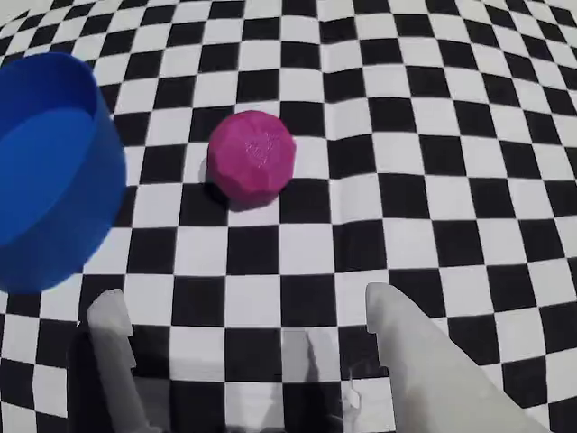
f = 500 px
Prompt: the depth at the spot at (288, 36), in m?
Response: The camera is 0.236 m from the spot at (288, 36).

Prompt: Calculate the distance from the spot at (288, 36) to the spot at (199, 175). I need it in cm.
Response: Roughly 8.9 cm.

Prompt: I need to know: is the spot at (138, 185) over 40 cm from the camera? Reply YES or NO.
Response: NO.

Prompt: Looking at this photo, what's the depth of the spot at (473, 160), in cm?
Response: Maybe 20.7 cm.

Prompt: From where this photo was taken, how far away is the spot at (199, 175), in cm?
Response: Roughly 19.8 cm.

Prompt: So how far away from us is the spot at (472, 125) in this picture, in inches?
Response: That's 8.4 in.

